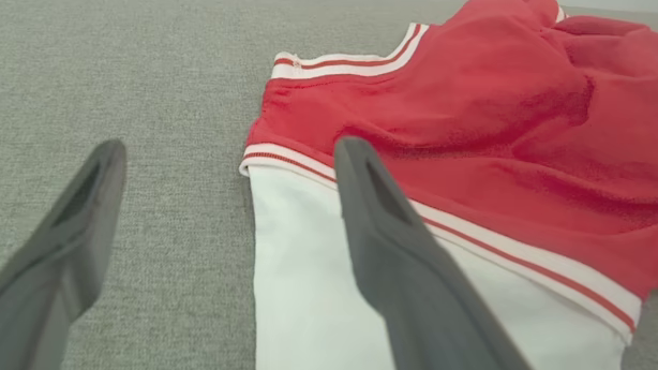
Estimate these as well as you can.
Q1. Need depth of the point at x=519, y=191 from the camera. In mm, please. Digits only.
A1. 265

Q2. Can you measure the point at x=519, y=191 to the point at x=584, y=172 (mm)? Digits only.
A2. 32

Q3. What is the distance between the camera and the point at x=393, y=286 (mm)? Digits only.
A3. 84

